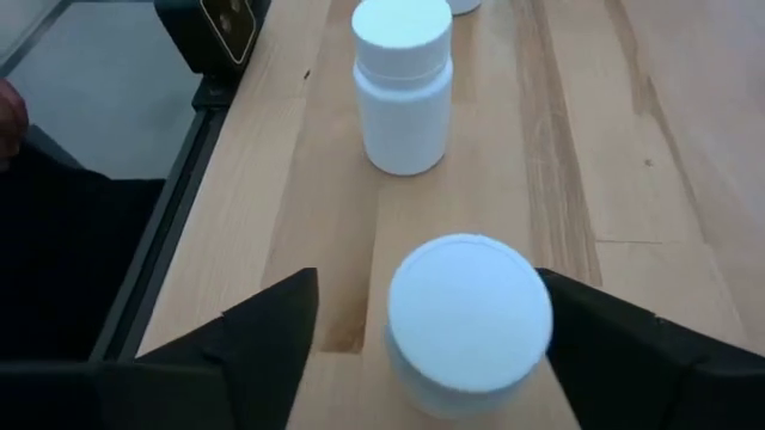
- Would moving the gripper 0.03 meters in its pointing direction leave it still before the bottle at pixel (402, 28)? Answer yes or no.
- yes
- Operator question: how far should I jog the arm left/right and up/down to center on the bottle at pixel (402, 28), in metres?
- left by 0.005 meters, up by 0.070 meters
